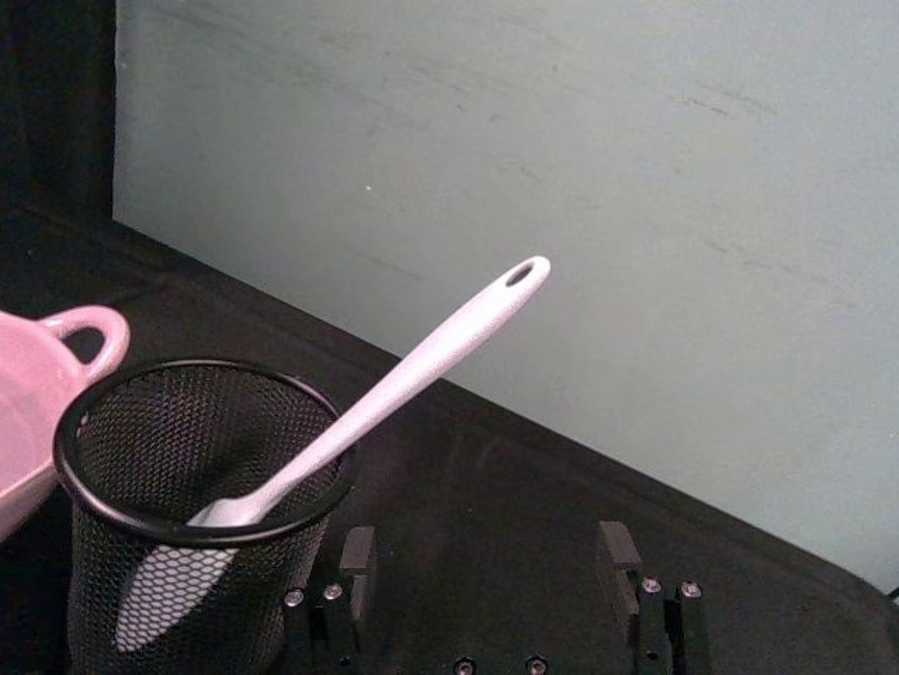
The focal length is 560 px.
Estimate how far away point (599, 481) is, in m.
0.395
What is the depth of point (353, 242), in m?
0.776
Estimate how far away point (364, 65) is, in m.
0.684
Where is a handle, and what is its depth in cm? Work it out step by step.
Position in the image: (495, 305)
Opposite edges: (256, 507), (548, 260)
Apparent span = √((548 - 256)² + (507 - 260)²) = 382 px
Physical span ≈ 13.3 cm
Distance from the camera = focal length × physical span / apparent span = 560 × 13.3 / 382 = 19.5 cm
